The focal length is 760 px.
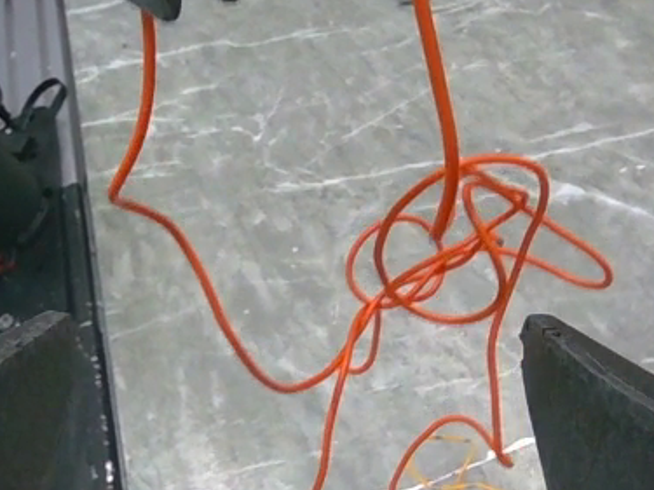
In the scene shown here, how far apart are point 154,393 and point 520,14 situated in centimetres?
31.8

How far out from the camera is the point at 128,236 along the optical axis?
47.0 cm

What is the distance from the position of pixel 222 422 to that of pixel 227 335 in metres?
0.048

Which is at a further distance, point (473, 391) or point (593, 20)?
point (593, 20)

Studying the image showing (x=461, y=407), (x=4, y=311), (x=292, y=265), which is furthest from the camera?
(x=4, y=311)

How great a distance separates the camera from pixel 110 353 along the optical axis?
1.396 feet

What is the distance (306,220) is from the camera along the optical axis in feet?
1.431

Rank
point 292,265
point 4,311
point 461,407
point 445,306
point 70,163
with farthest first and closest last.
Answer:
point 70,163 → point 4,311 → point 292,265 → point 445,306 → point 461,407

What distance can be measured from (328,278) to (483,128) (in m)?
0.126

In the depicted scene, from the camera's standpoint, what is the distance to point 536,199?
398 millimetres

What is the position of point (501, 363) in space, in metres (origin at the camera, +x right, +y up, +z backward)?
(0.082, -0.056, -0.356)

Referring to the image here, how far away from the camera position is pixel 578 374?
11.7 cm

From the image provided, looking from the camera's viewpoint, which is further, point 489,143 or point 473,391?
point 489,143

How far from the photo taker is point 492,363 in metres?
0.357

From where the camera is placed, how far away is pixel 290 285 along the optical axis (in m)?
0.415

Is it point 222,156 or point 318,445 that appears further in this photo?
point 222,156

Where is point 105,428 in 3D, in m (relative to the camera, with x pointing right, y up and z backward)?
(-0.117, -0.096, -0.399)

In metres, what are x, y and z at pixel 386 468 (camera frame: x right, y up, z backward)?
(0.027, -0.102, -0.345)

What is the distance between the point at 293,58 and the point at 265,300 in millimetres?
187

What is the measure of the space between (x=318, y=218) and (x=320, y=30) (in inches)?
6.31

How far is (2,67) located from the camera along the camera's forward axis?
0.606 metres

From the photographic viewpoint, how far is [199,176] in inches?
18.89

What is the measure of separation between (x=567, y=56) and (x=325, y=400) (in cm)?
24.6
